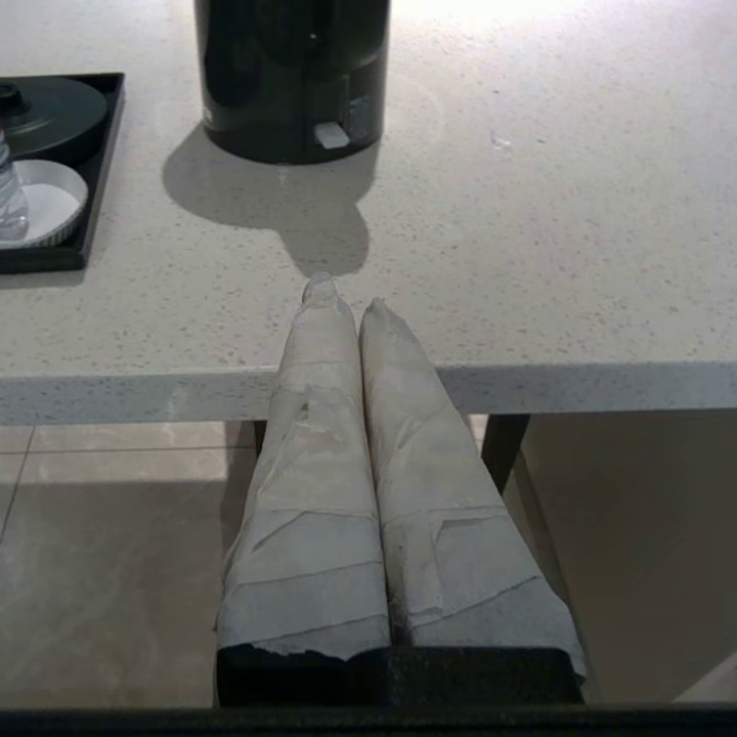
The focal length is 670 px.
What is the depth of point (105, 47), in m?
0.59
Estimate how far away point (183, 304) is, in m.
0.36
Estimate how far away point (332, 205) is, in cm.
42.9
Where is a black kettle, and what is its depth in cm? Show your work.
Pixel: (292, 72)
Edge pixels: (201, 82), (385, 82)
Span in the image = 385 - 201 = 184 px
True span ≈ 12.2 cm
Distance = focal length · true span / span in the image = 670 · 12.2 / 184 = 44.4 cm
